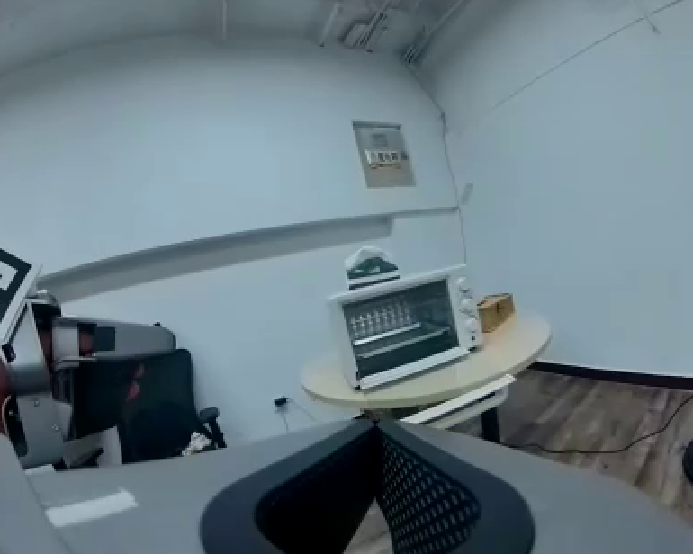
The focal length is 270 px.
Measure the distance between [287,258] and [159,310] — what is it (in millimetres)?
823

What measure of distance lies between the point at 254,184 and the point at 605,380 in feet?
8.604

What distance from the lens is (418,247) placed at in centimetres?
203.0

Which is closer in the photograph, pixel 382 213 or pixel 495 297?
pixel 495 297

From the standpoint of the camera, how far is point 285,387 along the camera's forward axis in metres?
1.630

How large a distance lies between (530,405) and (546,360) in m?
0.457

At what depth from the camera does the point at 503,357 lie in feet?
2.129

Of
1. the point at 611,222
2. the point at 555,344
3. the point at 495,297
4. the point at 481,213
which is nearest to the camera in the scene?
the point at 495,297

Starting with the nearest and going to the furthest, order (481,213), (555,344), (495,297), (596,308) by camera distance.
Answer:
(495,297) → (596,308) → (555,344) → (481,213)

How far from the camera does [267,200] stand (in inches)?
63.41

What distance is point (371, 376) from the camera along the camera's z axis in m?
0.711

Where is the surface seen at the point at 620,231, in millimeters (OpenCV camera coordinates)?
(1538, -286, 1093)

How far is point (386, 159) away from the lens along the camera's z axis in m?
1.984

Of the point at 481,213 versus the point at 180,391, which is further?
the point at 481,213

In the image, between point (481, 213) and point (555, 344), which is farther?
point (481, 213)

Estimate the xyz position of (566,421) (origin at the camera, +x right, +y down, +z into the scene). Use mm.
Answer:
(1207, 811, 1108)

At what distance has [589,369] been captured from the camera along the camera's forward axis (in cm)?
136.2

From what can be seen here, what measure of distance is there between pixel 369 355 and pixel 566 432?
50.02 inches

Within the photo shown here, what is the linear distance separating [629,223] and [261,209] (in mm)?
2136

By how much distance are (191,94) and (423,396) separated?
6.861 feet

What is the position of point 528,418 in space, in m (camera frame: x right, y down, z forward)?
(1.070, 0.848, 1.287)

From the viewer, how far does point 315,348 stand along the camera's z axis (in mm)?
1732

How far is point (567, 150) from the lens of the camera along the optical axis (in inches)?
50.73
